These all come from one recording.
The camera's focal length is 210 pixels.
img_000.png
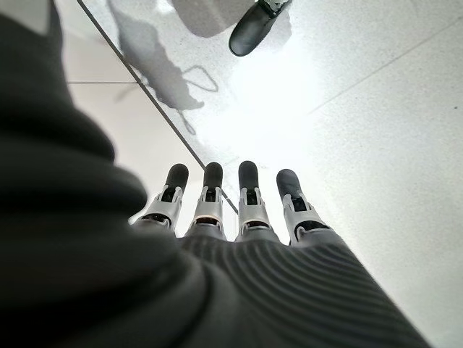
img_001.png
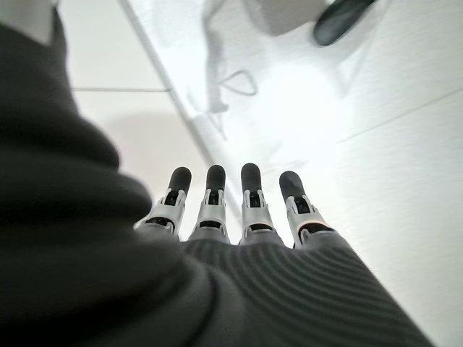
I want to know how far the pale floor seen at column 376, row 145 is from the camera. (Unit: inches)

18

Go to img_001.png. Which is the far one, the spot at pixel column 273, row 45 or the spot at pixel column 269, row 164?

spot at pixel column 269, row 164

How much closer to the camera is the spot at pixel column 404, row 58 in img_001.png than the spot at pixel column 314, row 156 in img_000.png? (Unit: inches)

6

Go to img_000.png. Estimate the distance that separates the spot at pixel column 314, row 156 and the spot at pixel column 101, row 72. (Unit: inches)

20

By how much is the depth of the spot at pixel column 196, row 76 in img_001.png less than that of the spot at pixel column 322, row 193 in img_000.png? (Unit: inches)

4

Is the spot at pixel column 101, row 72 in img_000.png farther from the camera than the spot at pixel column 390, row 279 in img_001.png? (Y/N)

N

